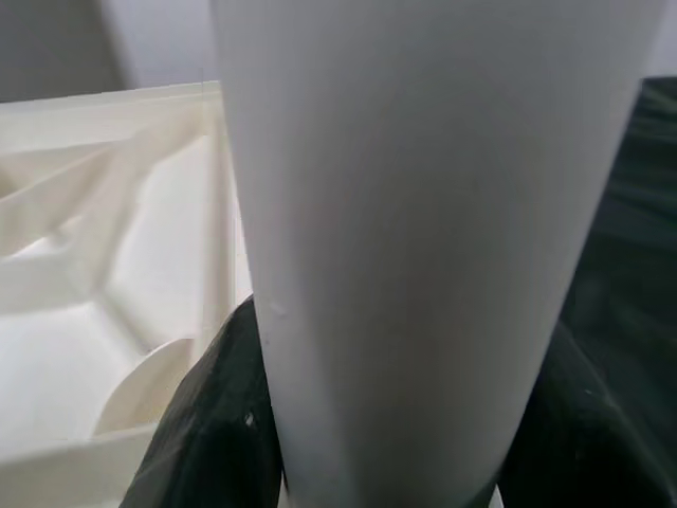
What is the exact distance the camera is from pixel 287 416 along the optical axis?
0.061 meters

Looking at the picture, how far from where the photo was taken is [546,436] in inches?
2.27

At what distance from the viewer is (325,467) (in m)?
0.061

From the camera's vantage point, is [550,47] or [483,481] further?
[483,481]

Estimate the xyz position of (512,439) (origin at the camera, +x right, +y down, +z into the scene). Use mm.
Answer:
(25, 27, 61)

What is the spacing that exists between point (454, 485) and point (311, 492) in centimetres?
2.1

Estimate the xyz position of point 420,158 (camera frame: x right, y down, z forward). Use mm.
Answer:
(9, -10, 47)

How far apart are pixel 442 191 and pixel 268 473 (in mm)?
46

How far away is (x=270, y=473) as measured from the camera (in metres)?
0.062

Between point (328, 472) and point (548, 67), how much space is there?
5.8 centimetres

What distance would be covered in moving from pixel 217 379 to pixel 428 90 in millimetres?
47

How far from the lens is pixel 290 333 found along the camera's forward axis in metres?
0.055

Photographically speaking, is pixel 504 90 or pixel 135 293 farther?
pixel 135 293

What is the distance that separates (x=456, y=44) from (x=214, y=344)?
2.10 inches

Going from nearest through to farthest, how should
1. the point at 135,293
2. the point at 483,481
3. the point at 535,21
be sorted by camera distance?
the point at 535,21
the point at 483,481
the point at 135,293

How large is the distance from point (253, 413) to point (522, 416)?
37mm

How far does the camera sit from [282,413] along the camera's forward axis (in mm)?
61

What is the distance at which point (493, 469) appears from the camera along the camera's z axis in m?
0.062

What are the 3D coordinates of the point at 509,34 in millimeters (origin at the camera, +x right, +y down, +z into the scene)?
(16, -20, 41)

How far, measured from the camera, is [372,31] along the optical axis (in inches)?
1.64

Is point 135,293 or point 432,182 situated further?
point 135,293

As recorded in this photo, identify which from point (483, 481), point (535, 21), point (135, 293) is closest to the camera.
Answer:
point (535, 21)

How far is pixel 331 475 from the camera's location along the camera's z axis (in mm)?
61
